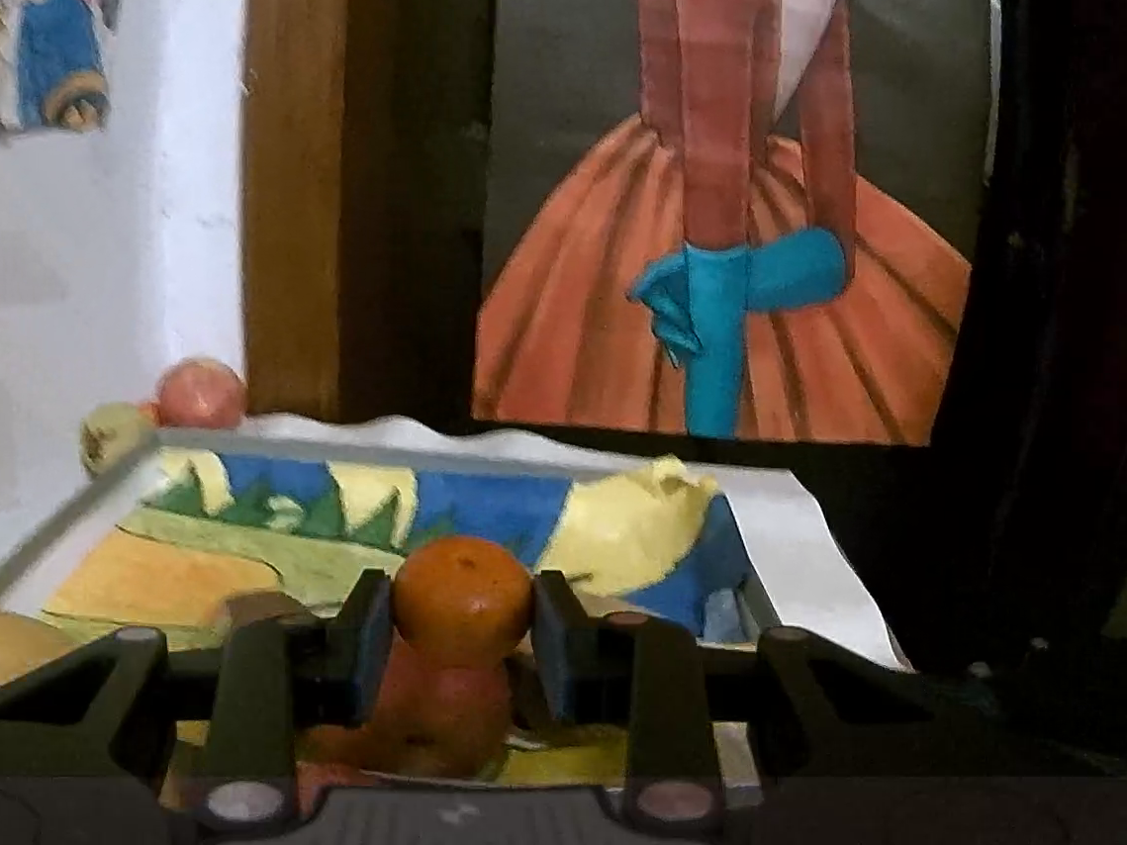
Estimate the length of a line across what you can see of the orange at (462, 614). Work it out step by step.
Actual size ≈ 2.6 cm
Endpoints: (462, 536), (462, 666)
Size in the image = 666 − 536 = 130 px
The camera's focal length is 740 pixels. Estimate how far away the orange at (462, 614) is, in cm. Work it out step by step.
Depth = focal length × actual size / size in the image = 740 × 2.6 / 130 = 14.8 cm
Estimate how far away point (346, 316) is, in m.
0.589
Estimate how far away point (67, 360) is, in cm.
42.4
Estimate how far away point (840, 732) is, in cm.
6.6
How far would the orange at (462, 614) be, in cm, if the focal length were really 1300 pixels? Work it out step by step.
Depth = focal length × actual size / size in the image = 1300 × 2.6 / 130 = 26.0 cm
